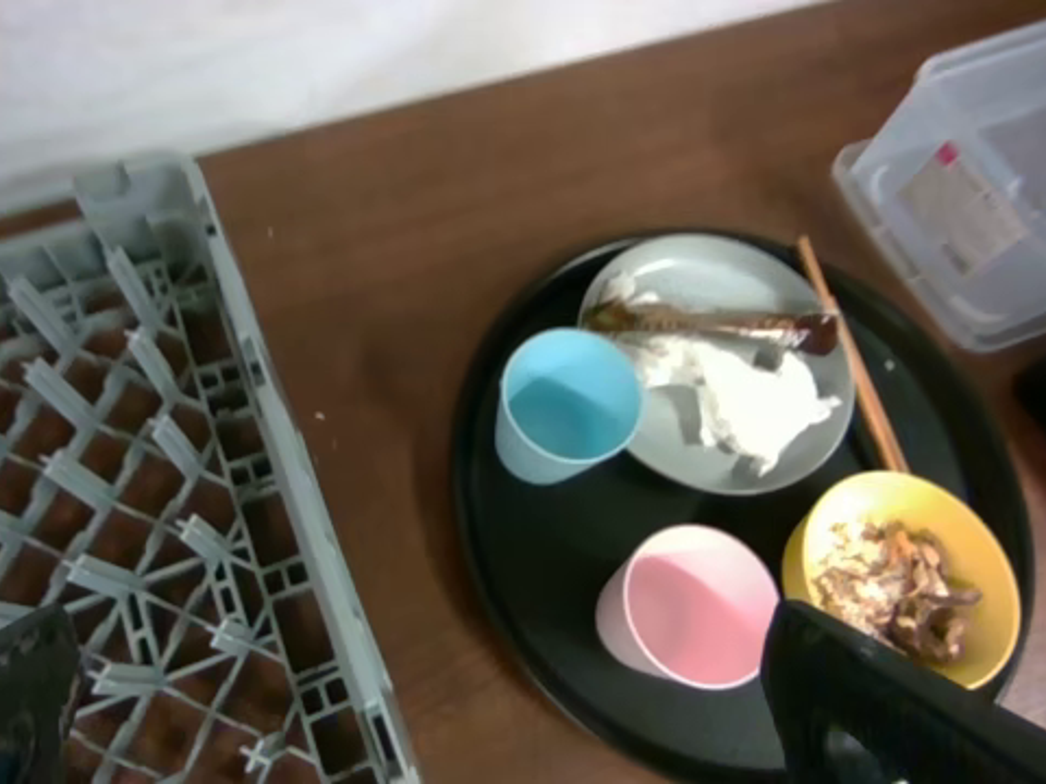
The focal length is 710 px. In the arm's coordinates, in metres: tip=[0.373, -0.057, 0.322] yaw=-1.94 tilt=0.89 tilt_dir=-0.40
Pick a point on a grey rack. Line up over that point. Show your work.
Grey rack: at (16, 438)
Where the gripper would land: (396, 697)
Gap right in the image: about -0.234 m
Gap up in the image: about 0.141 m
Image right, in the arm's axes = (cos(yaw), sin(yaw)) = (cos(-1.94), sin(-1.94)) = (-0.361, -0.933)
Image up, in the arm's axes = (-sin(yaw), cos(yaw)) = (0.933, -0.361)
Move = gap right * image right + gap up * image up = -0.234 * (-0.361, -0.933) + 0.141 * (0.933, -0.361) = (0.216, 0.167) m
Goal = tip + move = (0.373, -0.057) + (0.216, 0.167) = (0.589, 0.110) m
Length of the move = sqrt(0.216^2 + 0.167^2) = 0.273 m
Lined up before the move (within 0.02 m)? 0.273 >= 0.02, so no
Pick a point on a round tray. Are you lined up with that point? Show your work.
Round tray: at (548, 536)
Where the gripper would land: (396, 697)
Gap right in the image: about 0.091 m
Gap up in the image: about 0.093 m
Image right, in the arm's axes = (cos(yaw), sin(yaw)) = (cos(-1.94), sin(-1.94)) = (-0.361, -0.933)
Image up, in the arm's axes = (-sin(yaw), cos(yaw)) = (0.933, -0.361)
Move = gap right * image right + gap up * image up = 0.091 * (-0.361, -0.933) + 0.093 * (0.933, -0.361) = (0.054, -0.118) m
Goal = tip + move = (0.373, -0.057) + (0.054, -0.118) = (0.427, -0.175) m
Length of the move = sqrt(0.054^2 + (-0.118)^2) = 0.130 m
Lined up (within 0.02 m)? 0.130 >= 0.02, so no
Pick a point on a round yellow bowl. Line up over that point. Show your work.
Round yellow bowl: at (883, 497)
Where the gripper would land: (396, 697)
Gap right in the image: about 0.290 m
Gap up in the image: about 0.113 m
Image right, in the arm's axes = (cos(yaw), sin(yaw)) = (cos(-1.94), sin(-1.94)) = (-0.361, -0.933)
Image up, in the arm's axes = (-sin(yaw), cos(yaw)) = (0.933, -0.361)
Move = gap right * image right + gap up * image up = 0.290 * (-0.361, -0.933) + 0.113 * (0.933, -0.361) = (0.001, -0.311) m
Goal = tip + move = (0.373, -0.057) + (0.001, -0.311) = (0.374, -0.368) m
Length of the move = sqrt(0.001^2 + (-0.311)^2) = 0.311 m
Lined up before the move (within 0.02 m)? 0.311 >= 0.02, so no
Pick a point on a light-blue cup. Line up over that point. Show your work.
Light-blue cup: at (572, 390)
Where the gripper would land: (396, 697)
Gap right in the image: about 0.100 m
Gap up in the image: about 0.171 m
Image right, in the arm's axes = (cos(yaw), sin(yaw)) = (cos(-1.94), sin(-1.94)) = (-0.361, -0.933)
Image up, in the arm's axes = (-sin(yaw), cos(yaw)) = (0.933, -0.361)
Move = gap right * image right + gap up * image up = 0.100 * (-0.361, -0.933) + 0.171 * (0.933, -0.361) = (0.123, -0.155) m
Goal = tip + move = (0.373, -0.057) + (0.123, -0.155) = (0.496, -0.212) m
Length of the move = sqrt(0.123^2 + (-0.155)^2) = 0.198 m
Lined up before the move (within 0.02 m)? 0.198 >= 0.02, so no
